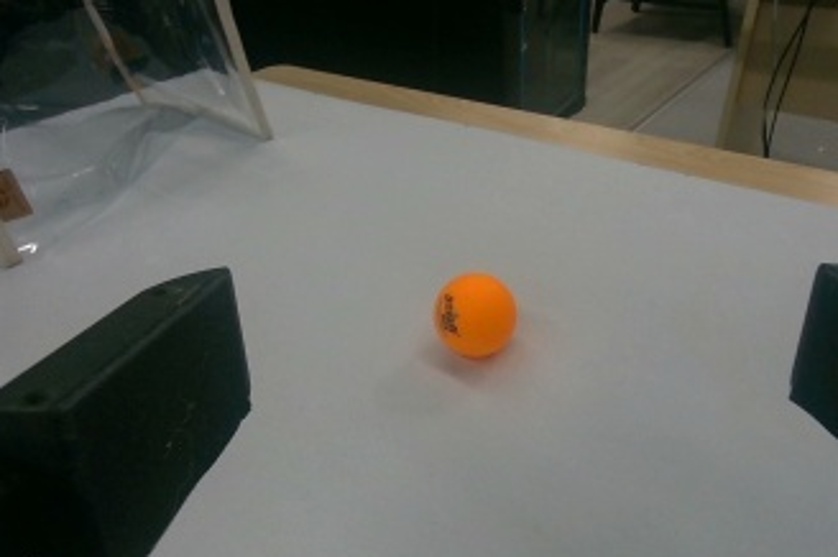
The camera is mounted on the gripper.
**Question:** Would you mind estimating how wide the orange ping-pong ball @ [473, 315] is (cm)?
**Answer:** 3.8 centimetres

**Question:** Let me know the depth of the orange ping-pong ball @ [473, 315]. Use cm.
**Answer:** 25.1 centimetres

